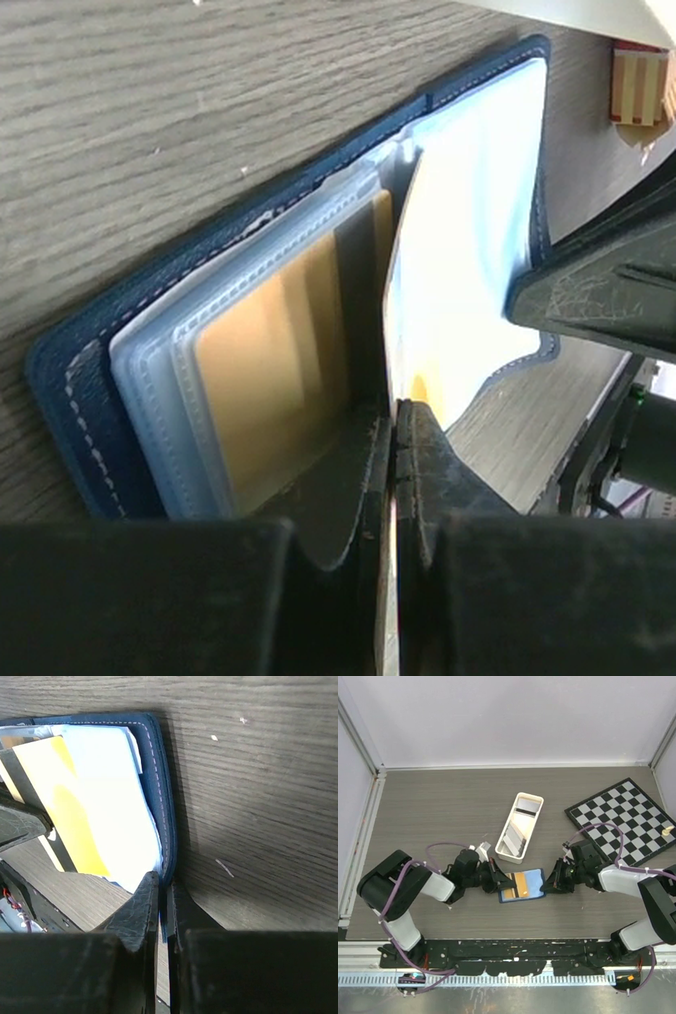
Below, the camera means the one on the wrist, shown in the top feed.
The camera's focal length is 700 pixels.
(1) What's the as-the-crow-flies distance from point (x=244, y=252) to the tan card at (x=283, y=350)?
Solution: 20mm
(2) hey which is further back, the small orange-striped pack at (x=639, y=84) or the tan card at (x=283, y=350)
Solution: The small orange-striped pack
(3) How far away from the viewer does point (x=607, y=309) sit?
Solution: 209mm
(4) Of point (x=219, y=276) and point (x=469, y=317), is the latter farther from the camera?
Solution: Yes
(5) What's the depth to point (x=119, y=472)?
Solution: 103mm
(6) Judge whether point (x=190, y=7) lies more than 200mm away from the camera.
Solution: No
